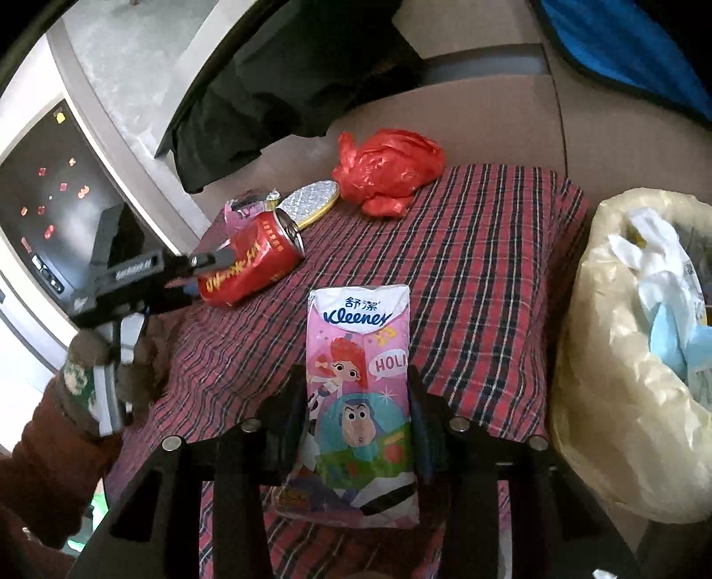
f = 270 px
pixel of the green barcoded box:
Green barcoded box not visible.
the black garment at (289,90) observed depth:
209 mm.
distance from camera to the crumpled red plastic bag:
207 mm.
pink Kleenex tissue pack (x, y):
(358,378)
